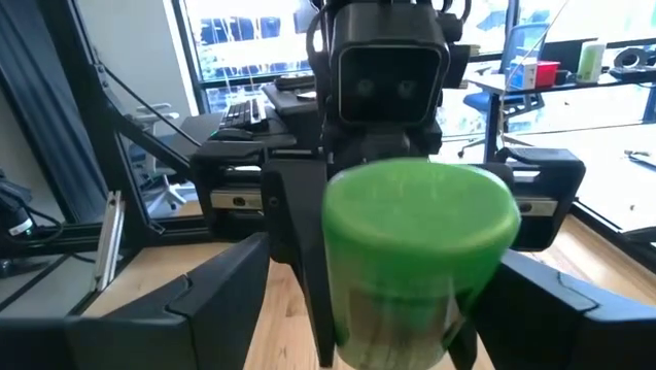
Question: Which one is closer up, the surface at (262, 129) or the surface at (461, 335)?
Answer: The surface at (461, 335).

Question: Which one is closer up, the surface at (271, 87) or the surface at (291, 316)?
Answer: The surface at (291, 316).

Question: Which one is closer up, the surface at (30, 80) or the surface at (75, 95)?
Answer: The surface at (75, 95).

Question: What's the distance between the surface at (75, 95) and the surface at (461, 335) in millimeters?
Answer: Around 575mm.

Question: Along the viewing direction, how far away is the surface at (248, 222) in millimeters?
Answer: Around 186mm.

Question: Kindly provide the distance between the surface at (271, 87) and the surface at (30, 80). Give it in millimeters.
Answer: Around 1839mm.

